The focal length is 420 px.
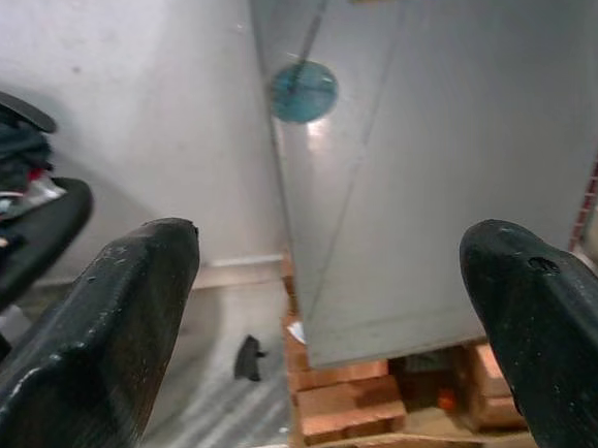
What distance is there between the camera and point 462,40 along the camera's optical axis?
1.400 ft

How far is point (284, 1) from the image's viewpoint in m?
0.38

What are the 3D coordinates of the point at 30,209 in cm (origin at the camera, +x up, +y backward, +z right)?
(3.0, -83.2, -52.6)

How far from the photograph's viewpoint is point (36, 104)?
942 mm

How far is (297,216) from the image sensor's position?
0.53m

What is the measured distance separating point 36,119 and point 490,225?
97.0 cm

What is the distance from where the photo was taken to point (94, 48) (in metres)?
0.88

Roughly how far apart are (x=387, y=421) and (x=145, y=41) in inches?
36.15

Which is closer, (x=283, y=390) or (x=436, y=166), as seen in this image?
(x=436, y=166)

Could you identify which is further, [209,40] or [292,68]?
[209,40]

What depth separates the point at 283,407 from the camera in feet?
3.08

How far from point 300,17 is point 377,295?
0.40 meters

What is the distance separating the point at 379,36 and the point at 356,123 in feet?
0.30

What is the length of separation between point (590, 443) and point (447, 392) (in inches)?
36.69

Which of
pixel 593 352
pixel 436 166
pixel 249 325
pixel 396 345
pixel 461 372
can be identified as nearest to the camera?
pixel 593 352

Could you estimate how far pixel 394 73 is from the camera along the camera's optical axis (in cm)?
43.6

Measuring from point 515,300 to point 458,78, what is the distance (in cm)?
43.1

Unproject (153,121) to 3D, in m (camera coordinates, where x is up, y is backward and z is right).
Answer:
(0.237, -0.969, -0.335)

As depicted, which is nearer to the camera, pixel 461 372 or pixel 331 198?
pixel 331 198

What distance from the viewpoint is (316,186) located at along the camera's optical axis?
0.51 metres

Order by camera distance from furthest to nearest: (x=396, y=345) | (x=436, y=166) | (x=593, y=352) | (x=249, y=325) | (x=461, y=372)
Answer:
1. (x=249, y=325)
2. (x=461, y=372)
3. (x=396, y=345)
4. (x=436, y=166)
5. (x=593, y=352)

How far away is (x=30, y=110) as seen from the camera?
85.6cm

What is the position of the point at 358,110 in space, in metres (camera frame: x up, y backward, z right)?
(0.123, -0.456, 0.065)
